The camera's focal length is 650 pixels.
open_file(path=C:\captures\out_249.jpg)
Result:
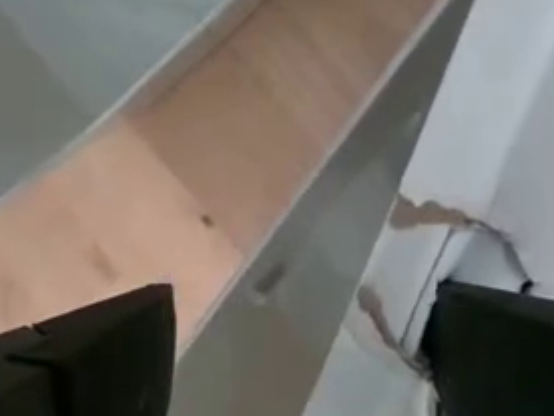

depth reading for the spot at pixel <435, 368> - 0.101 metres
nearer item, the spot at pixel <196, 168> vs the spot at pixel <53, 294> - the spot at pixel <196, 168>
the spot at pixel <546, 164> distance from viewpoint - 0.104 metres
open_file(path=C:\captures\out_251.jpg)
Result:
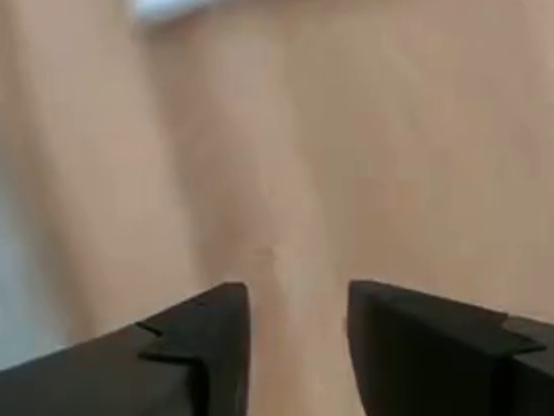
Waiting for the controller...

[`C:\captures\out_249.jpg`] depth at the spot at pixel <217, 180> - 0.214 metres
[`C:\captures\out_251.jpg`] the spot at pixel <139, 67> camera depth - 0.221 metres
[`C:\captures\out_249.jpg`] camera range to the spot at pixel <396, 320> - 0.104 metres
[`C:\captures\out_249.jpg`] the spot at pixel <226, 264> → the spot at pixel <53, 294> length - 0.081 metres
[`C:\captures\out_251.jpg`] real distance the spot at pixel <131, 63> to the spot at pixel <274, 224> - 0.074 metres
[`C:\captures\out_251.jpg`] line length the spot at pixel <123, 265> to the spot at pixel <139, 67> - 0.068 metres
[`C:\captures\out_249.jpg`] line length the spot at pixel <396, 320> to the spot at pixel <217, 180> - 0.119 metres
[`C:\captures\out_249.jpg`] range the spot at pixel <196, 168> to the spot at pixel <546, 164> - 0.131 metres
